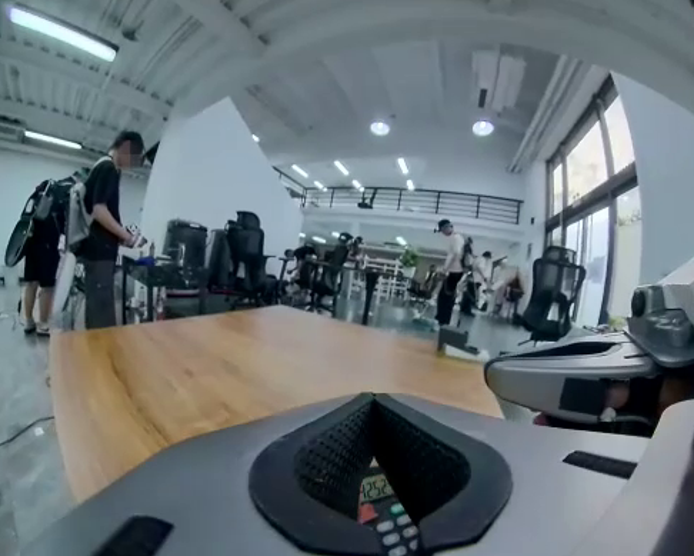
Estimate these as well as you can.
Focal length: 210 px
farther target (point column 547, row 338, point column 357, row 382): point column 547, row 338
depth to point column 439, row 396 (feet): 1.4
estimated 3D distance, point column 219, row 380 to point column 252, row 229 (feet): 6.2
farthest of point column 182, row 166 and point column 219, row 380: point column 182, row 166
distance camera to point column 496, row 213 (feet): 17.5
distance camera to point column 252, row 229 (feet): 6.6
